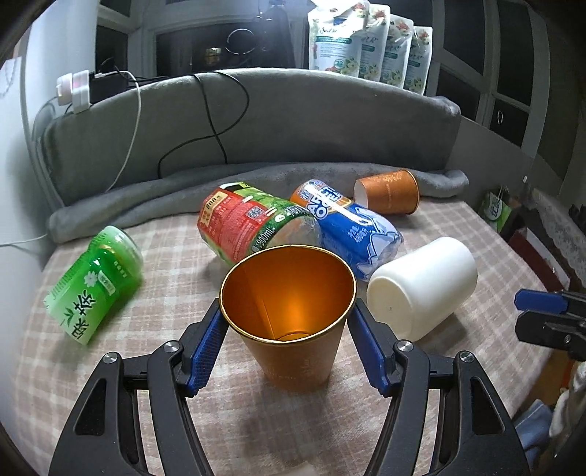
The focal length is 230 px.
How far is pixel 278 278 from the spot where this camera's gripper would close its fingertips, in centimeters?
1.8

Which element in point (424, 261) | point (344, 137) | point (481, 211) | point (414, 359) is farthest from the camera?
point (481, 211)

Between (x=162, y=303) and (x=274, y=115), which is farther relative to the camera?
(x=274, y=115)

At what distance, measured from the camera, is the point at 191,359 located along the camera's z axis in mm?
71

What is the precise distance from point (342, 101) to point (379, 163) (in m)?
0.143

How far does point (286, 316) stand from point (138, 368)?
0.353 ft

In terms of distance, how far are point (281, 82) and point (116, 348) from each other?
37.4 centimetres

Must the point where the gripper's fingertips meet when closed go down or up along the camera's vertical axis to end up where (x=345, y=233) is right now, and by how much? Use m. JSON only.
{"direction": "up", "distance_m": 0.044}

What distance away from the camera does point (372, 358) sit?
0.258 feet

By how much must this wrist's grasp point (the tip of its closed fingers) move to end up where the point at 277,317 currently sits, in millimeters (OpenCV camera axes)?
(-8, 17, 22)

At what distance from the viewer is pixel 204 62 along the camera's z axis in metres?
0.739

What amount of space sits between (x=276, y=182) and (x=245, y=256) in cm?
17.7

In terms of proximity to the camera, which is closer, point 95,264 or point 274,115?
point 95,264

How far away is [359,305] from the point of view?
107mm

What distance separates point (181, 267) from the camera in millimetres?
233

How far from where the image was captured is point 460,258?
157 millimetres

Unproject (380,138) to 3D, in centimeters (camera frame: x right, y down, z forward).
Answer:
(16.4, -18.9, 34.9)

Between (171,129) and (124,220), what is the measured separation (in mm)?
151

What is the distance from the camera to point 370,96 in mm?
293

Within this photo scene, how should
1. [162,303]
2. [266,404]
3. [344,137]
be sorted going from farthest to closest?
[344,137]
[162,303]
[266,404]

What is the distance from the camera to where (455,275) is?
14.8cm

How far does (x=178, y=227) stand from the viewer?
282 mm

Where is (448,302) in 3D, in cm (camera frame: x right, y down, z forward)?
(12.8, 4.7, 14.3)

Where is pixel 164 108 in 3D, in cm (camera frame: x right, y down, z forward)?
(-17.4, -18.8, 23.8)

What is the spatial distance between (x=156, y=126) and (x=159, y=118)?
0.014 metres

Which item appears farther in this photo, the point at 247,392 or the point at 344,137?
the point at 344,137

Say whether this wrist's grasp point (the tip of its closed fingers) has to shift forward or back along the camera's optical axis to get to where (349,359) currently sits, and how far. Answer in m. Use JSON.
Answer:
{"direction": "forward", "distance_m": 0.034}
